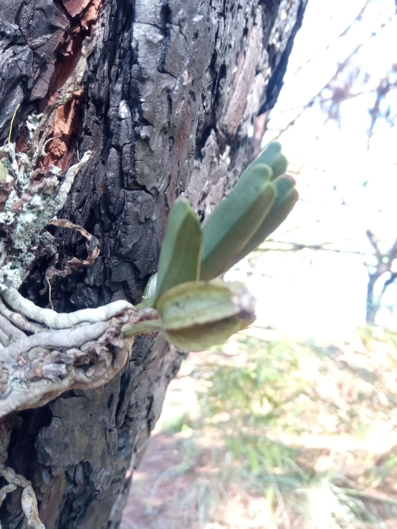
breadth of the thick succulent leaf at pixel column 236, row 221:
16 mm
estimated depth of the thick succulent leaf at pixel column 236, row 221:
162 mm
